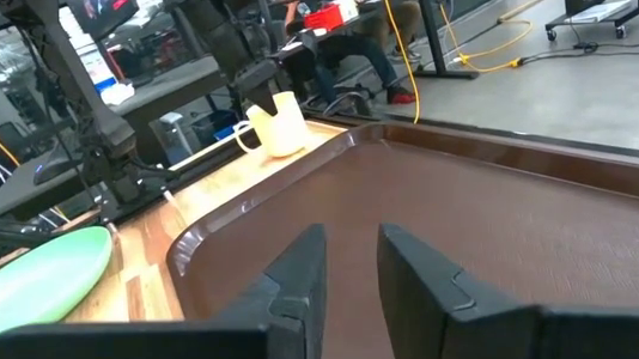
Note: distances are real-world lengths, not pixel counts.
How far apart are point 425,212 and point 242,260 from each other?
0.674 ft

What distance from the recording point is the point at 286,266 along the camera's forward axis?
0.076 meters

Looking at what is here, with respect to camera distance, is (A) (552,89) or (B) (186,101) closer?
(B) (186,101)

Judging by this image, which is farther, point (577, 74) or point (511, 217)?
point (577, 74)

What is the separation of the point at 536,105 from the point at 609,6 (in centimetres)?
135.4

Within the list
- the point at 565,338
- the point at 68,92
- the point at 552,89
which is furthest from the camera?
the point at 552,89

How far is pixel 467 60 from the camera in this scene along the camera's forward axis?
342.5cm

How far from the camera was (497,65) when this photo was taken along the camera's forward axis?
121.60 inches

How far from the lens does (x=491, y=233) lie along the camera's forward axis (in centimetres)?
32.9

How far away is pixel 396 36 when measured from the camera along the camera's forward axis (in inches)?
116.20

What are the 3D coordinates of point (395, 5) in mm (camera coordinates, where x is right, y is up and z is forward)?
(546, 1253, 2761)

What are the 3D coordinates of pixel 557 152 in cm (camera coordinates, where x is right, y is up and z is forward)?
(21.8, 2.5, 35.7)

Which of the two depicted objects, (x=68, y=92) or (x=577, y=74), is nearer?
(x=68, y=92)

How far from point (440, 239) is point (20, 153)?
3.817m

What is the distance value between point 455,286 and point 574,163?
34.3cm

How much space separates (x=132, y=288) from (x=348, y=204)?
0.287 m

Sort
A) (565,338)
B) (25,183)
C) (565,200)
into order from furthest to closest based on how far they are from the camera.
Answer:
(25,183) → (565,200) → (565,338)

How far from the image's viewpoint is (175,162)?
3.627 ft

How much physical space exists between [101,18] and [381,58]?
6.732ft

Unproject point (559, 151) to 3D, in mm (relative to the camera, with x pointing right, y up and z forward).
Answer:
(219, 26, 355)

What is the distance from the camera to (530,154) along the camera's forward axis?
0.378 metres

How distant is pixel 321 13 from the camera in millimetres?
2455

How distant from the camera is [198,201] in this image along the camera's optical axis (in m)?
0.642
